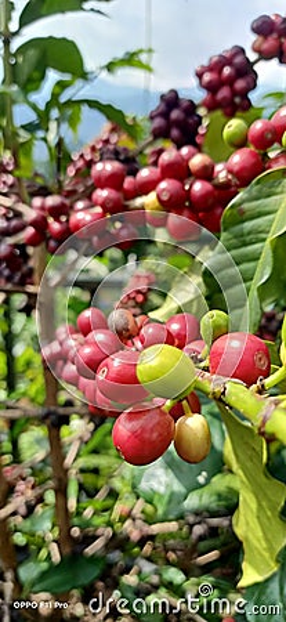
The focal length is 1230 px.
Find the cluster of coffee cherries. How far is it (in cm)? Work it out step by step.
Pixel: (152, 373)
Edge pixels: (44, 360), (265, 376)
Size in pixels = sqrt((265 - 44)^2 + (376 - 360)^2) = 222 px
Physical size ≈ 5.8 cm
Distance from the camera = focal length * physical size / size in pixels = 1230 * 5.8 / 222 = 32.1 cm
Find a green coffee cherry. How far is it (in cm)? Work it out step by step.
Pixel: (166, 371)
Edge pixels: (140, 355), (191, 386)
Size in pixels = sqrt((191 - 140)^2 + (386 - 355)^2) = 60 px
Physical size ≈ 1.4 cm
Distance from the camera = focal length * physical size / size in pixels = 1230 * 1.4 / 60 = 28.7 cm
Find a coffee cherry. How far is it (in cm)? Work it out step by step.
Pixel: (143, 433)
Edge pixels: (122, 454), (166, 412)
Size in pixels = sqrt((166 - 122)^2 + (454 - 412)^2) = 61 px
Physical size ≈ 1.5 cm
Distance from the camera = focal length * physical size / size in pixels = 1230 * 1.5 / 61 = 30.2 cm
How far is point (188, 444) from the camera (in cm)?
32.2
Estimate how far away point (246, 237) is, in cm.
45.1
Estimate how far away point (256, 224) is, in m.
0.452
